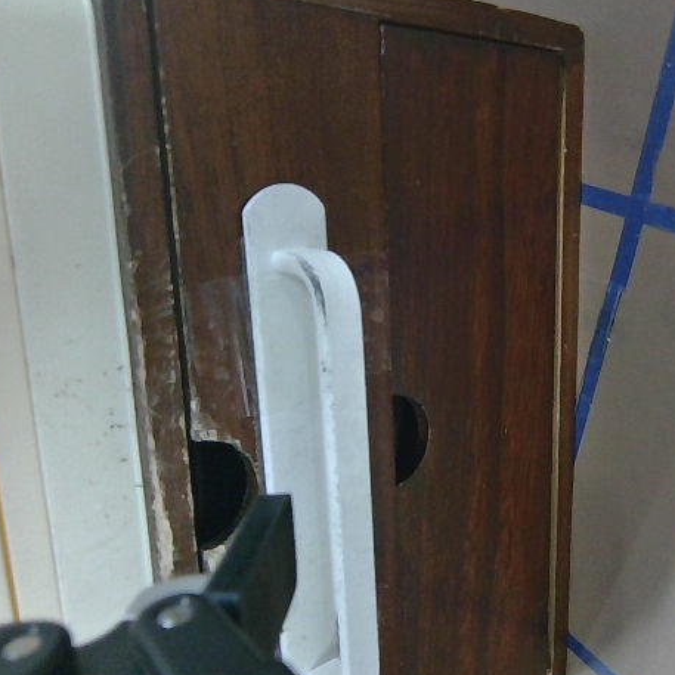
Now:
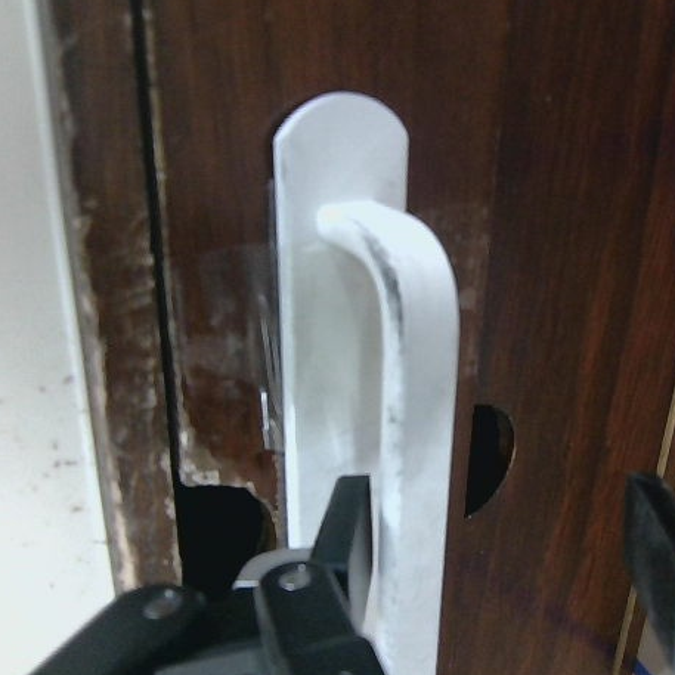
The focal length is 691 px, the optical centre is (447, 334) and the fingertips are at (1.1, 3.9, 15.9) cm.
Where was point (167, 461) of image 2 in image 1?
[183, 421]
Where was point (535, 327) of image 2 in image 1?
[432, 337]
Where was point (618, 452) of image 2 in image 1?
[515, 439]
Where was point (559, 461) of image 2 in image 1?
[467, 444]
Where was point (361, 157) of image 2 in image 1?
[295, 221]
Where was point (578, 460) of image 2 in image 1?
[482, 443]
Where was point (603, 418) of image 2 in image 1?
[497, 410]
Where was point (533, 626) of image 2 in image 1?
[468, 590]
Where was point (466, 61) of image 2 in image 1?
[358, 162]
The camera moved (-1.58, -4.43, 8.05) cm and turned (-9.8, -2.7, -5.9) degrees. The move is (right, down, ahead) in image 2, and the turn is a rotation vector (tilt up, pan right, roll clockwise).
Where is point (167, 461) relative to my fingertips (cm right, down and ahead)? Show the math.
Same point in image 1: (183, 421)
Lens distortion: small
Corrected for the turn = (183, 421) rotated by (9.8, 2.7, 5.9) degrees = (219, 277)
Shift in y = 277 - 461 = -184 px
Pixels from centre = 277 - 334 = -57 px
Depth = (focal length * move down - pixels from centre * move ahead) / shift = (691 * (-4.43) - (-57) * 8.05) / (-184) = (-3061.13 - (-458.85)) / (-184) = -2602.28 / (-184) = 14.1 cm
Right of the camera = (x - centre x) * depth / focal length = (167 - 447) * 14.1 / 691 = -5.7 cm
Down from the camera = (y - centre y) * depth / focal length = (461 - 334) * 14.1 / 691 = 2.6 cm
Offset = (right, down, depth) - fingertips = (-5.7, 2.6, 14.1) - (1.1, 3.9, 15.9) = (-6.8, -1.3, -1.8) cm
Is that point where the fingertips would close? no
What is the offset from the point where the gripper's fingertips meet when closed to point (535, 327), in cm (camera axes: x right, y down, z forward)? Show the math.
Same point in image 1: (432, 337)
Lens distortion: small
Corrected for the turn = (432, 337) rotated by (9.8, 2.7, 5.9) degrees = (471, 218)
Shift in y = 218 - 327 = -109 px
Pixels from centre = 218 - 334 = -116 px
Depth = (focal length * move down - pixels from centre * move ahead) / shift = (691 * (-4.43) - (-116) * 8.05) / (-109) = (-3061.13 - (-933.8)) / (-109) = -2127.33 / (-109) = 19.5 cm
Right of the camera = (x - centre x) * depth / focal length = (535 - 447) * 19.5 / 691 = 2.5 cm
Down from the camera = (y - centre y) * depth / focal length = (327 - 334) * 19.5 / 691 = -0.2 cm
Offset = (right, down, depth) - fingertips = (2.5, -0.2, 19.5) - (1.1, 3.9, 15.9) = (1.4, -4.1, 3.6) cm
Is that point where the fingertips would close? no
